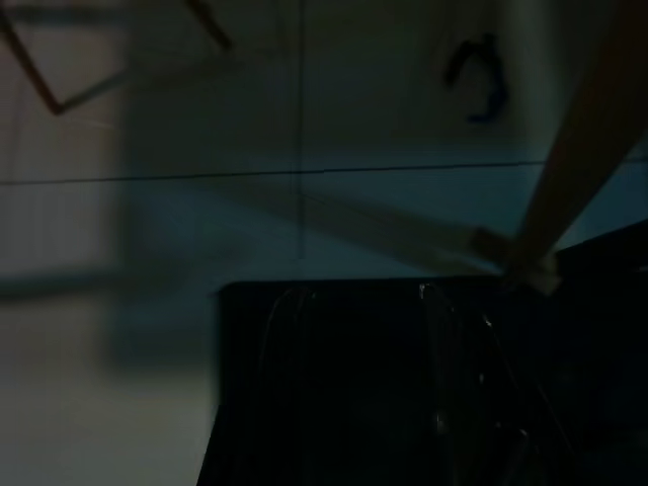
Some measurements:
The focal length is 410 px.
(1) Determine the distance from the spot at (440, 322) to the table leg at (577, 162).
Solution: 25.1 cm
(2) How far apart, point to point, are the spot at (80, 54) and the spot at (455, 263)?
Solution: 84.2 cm
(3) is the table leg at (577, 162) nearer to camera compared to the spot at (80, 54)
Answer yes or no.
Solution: yes
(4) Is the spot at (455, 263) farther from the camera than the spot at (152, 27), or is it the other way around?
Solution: the spot at (152, 27)
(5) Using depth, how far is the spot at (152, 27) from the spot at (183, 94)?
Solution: 17.0 cm
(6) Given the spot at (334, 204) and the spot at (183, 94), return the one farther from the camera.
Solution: the spot at (183, 94)
